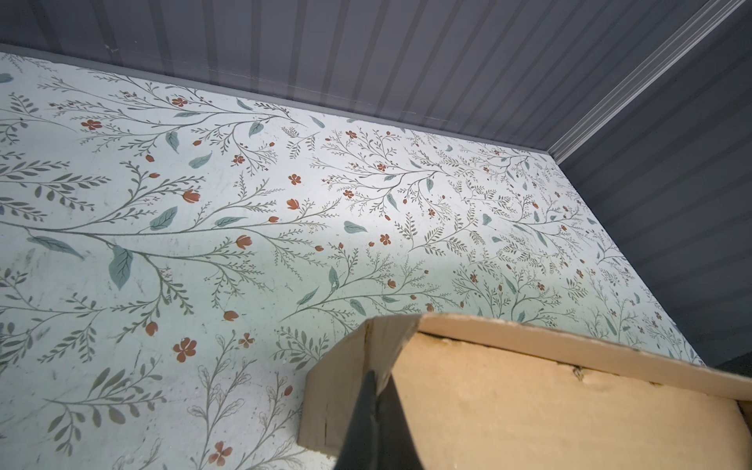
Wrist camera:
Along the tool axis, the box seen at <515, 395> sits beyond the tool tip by 2 cm.
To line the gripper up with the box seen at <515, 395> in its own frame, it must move 3 cm down.
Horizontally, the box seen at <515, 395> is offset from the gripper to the right.
